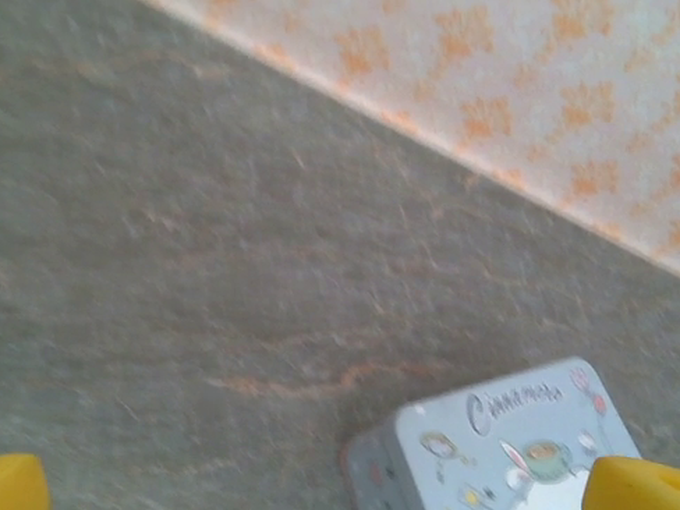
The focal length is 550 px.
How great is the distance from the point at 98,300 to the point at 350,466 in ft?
0.61

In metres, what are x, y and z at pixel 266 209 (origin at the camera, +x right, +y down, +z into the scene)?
(-0.057, -0.035, 0.424)

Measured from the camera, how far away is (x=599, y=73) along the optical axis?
1.699 feet

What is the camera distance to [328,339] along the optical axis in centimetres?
38.6

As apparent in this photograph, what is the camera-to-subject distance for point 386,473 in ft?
0.97

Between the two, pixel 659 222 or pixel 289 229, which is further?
pixel 659 222

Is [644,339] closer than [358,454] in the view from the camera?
No

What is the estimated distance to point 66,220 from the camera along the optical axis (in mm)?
343

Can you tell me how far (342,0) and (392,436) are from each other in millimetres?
386

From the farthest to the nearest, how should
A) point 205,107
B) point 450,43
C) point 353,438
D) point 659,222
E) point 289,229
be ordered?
point 659,222 → point 450,43 → point 205,107 → point 289,229 → point 353,438

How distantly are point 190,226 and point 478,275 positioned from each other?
257 mm

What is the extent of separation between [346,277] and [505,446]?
170 mm

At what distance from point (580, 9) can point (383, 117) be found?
190mm

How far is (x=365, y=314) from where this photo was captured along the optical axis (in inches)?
16.30

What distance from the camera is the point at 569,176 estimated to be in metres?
0.61

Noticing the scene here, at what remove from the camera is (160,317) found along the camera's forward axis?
33.8cm

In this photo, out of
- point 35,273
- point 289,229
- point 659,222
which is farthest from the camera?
point 659,222

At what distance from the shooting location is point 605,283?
0.58 m

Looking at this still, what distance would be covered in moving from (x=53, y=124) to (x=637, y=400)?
1.758 ft

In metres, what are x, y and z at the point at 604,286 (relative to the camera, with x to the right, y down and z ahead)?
(0.270, 0.033, 0.575)

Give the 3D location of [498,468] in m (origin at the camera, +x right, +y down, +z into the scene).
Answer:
(0.087, 0.118, 0.300)

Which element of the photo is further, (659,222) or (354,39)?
(659,222)

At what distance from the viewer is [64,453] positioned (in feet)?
0.90
